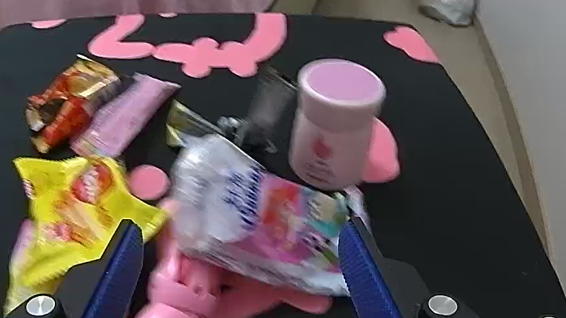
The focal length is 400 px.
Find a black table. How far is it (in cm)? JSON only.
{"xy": [464, 145], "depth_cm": 27.7}
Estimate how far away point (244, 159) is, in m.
0.182
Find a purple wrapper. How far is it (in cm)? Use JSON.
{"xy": [126, 112], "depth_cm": 27.1}
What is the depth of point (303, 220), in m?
0.188
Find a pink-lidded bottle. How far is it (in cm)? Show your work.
Location: (332, 126)
Opposite edges: (294, 116), (372, 133)
Size in pixels = sqrt((372 - 294)^2 + (133 - 116)^2) = 80 px
Real size ≈ 4.8 cm
Depth = focal length * real size / size in pixels = 400 * 4.8 / 80 = 24.0 cm
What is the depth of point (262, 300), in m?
0.189
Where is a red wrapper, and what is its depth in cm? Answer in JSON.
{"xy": [71, 100], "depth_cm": 28.0}
